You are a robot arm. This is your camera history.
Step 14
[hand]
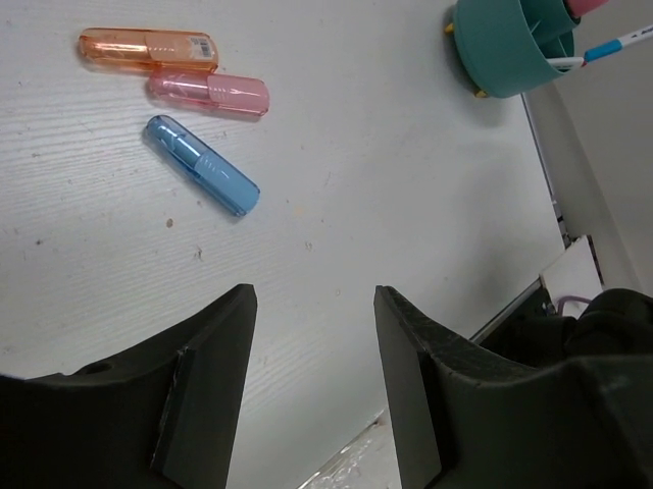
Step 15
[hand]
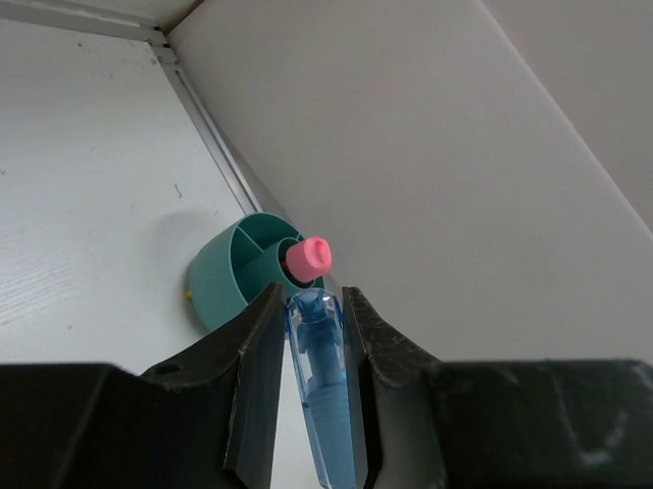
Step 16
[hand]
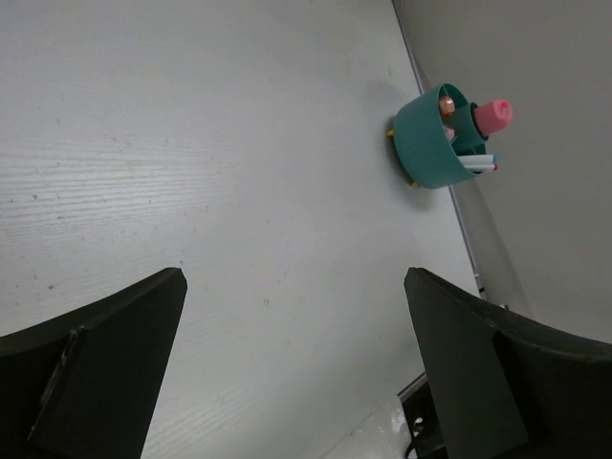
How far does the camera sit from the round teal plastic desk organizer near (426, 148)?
53.2cm

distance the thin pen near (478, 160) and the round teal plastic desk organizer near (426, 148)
8.9cm

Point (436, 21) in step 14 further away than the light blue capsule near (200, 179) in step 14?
yes

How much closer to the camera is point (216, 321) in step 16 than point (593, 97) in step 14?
29.4cm

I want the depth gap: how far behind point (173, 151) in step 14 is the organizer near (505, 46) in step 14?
18.2cm

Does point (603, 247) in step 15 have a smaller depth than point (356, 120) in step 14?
no

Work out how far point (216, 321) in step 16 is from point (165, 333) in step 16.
19.4cm

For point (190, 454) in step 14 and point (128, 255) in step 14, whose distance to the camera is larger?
point (128, 255) in step 14

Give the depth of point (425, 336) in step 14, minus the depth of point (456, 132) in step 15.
-44.2cm

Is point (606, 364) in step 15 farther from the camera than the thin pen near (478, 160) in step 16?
no

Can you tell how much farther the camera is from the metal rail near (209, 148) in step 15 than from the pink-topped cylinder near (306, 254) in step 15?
19.5cm

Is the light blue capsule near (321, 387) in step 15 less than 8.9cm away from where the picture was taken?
no

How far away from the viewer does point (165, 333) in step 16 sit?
13.3cm

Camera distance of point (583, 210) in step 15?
51.6cm

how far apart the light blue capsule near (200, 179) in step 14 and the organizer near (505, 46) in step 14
37.6cm

